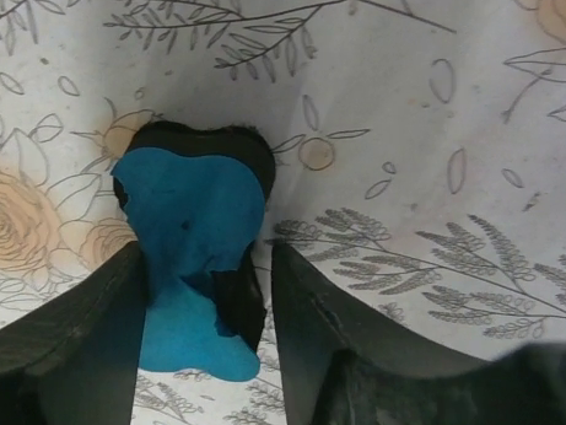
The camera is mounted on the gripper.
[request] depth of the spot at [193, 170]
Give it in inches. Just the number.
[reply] 4.9
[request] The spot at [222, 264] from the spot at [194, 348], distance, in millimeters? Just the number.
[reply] 29
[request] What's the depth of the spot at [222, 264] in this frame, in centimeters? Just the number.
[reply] 13.5
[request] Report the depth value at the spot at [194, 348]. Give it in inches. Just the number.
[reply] 5.8
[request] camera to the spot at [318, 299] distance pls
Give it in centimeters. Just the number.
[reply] 10.1
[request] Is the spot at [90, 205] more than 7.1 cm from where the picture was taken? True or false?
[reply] true
